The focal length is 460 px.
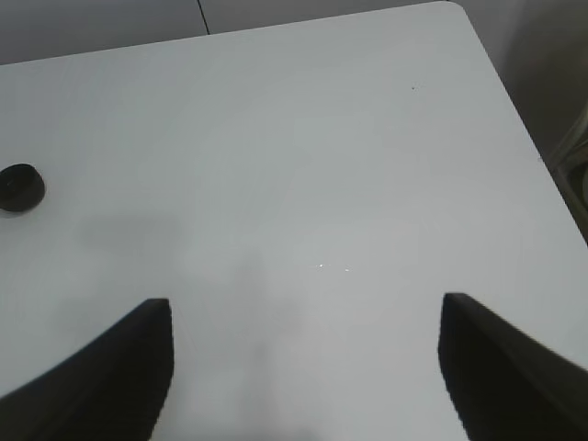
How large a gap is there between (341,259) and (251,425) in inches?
5.72

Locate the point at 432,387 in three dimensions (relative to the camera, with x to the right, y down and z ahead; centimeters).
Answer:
(2.8, 3.7, 9.4)

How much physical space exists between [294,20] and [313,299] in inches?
17.27

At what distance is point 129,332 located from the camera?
9.6cm

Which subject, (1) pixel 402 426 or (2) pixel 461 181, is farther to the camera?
(2) pixel 461 181

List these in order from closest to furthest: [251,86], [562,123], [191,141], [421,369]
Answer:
[421,369] → [191,141] → [251,86] → [562,123]

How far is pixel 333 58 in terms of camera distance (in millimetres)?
546

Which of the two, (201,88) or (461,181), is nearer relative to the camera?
(461,181)

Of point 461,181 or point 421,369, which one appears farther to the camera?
point 461,181

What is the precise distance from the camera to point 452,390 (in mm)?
82

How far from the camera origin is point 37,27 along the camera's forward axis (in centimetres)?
62.3

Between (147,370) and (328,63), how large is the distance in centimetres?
50.3

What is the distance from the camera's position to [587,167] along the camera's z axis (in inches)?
31.81

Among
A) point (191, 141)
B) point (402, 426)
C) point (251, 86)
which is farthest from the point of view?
point (251, 86)

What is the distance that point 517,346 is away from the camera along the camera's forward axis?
87 millimetres

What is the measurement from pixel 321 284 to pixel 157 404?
1.011 feet

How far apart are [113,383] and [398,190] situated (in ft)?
1.224

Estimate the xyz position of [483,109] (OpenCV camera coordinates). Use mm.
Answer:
(197, -99, 481)

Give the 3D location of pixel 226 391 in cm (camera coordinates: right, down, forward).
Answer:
(-4.9, 13.6, 33.6)

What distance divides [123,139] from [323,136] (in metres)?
0.212

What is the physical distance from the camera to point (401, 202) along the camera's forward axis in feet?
1.381

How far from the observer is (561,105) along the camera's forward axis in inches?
33.60

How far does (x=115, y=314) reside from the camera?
1.233 ft
